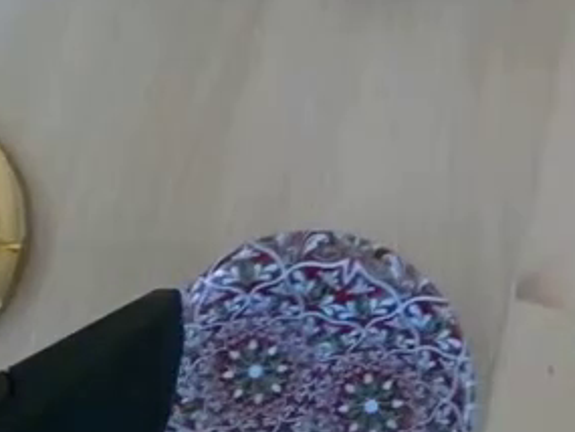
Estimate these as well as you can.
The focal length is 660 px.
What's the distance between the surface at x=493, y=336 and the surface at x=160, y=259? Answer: 16.1 centimeters.
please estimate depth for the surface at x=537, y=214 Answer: 30.8 centimeters.
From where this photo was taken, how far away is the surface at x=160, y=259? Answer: 31.4 centimeters.
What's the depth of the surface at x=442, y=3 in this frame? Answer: 32.1 centimeters.
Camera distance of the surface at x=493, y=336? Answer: 30.4 centimeters.
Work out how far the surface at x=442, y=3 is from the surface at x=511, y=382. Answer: 18.8 centimeters.
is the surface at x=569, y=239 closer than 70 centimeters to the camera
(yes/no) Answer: Yes.
